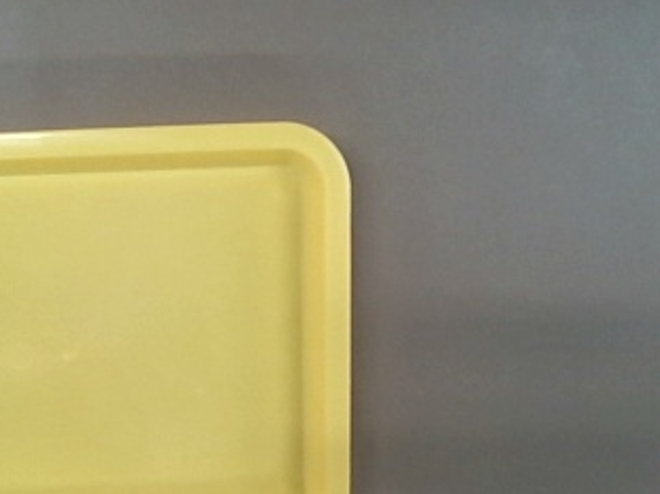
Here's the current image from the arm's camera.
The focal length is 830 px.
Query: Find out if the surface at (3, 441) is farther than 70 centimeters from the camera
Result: No
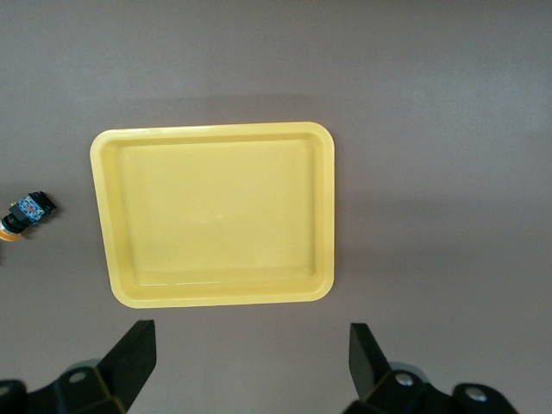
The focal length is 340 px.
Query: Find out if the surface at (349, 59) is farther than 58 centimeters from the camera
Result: No
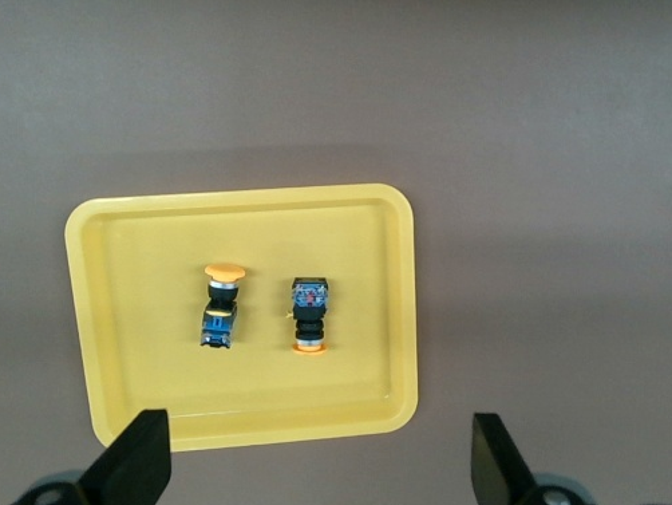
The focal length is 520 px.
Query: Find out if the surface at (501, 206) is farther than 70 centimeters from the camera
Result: No
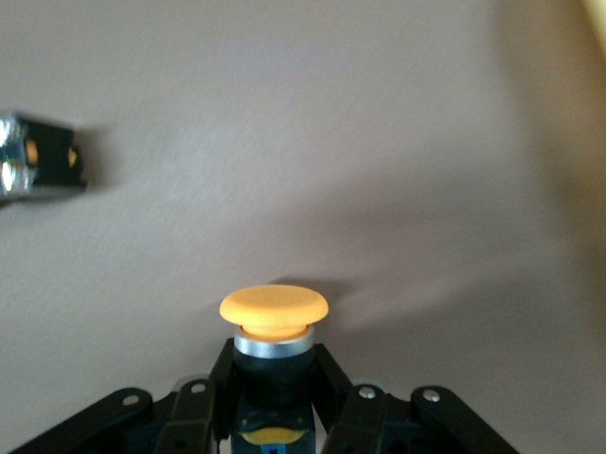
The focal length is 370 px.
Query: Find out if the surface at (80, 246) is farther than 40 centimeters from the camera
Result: No
